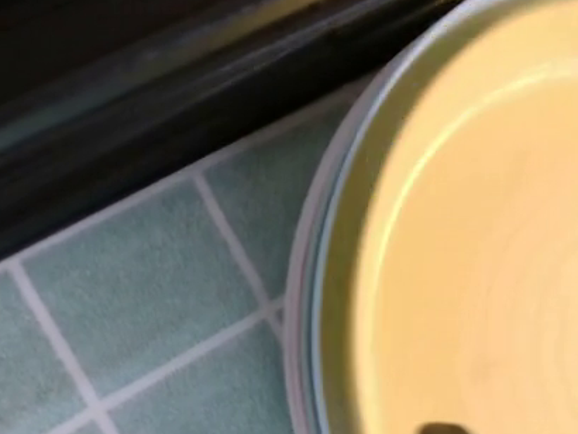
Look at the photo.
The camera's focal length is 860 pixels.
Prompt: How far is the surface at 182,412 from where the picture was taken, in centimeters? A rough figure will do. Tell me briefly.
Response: Around 23 cm.

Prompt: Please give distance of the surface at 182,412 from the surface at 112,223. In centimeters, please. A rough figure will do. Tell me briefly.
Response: ~5 cm

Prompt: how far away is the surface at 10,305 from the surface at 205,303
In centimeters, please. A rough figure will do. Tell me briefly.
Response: I'd say 5 cm.

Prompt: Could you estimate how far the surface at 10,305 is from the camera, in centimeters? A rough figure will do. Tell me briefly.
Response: Looks like 22 cm.

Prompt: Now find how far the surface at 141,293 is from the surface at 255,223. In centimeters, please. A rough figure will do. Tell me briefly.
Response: It's about 4 cm.

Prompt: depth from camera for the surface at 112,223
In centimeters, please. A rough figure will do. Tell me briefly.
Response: Maybe 23 cm.

